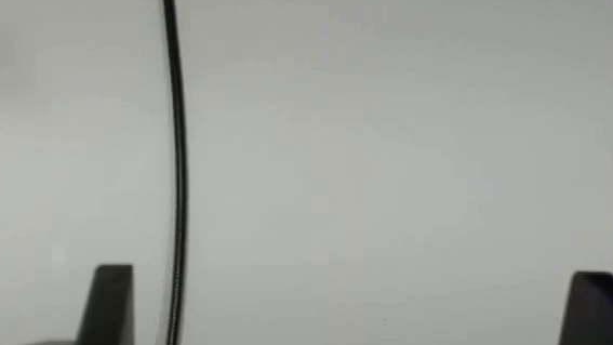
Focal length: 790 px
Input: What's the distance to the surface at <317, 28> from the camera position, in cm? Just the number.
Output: 32.6
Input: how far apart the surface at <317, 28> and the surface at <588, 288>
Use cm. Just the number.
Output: 19.4
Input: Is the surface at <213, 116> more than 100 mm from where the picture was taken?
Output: yes
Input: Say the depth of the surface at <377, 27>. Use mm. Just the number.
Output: 343
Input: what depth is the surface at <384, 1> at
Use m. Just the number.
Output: 0.348
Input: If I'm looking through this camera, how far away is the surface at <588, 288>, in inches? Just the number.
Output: 6.2
